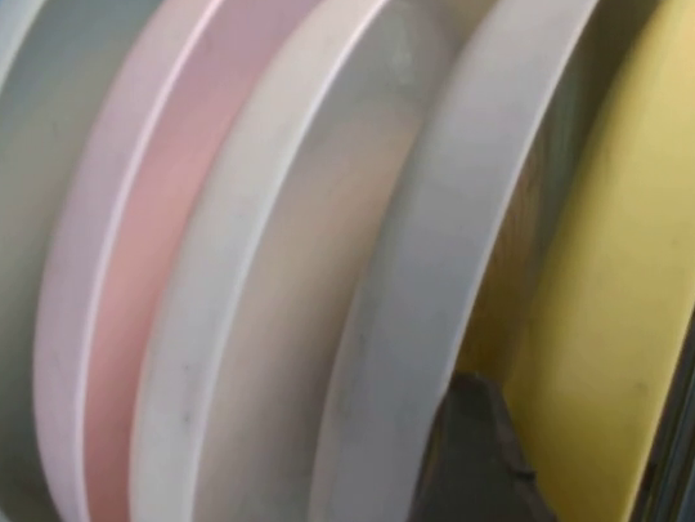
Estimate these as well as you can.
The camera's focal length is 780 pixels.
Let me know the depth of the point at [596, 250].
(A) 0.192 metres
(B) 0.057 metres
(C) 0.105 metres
C
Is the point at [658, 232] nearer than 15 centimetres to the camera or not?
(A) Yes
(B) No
A
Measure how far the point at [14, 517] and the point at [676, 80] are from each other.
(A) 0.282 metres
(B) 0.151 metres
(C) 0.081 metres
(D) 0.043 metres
B
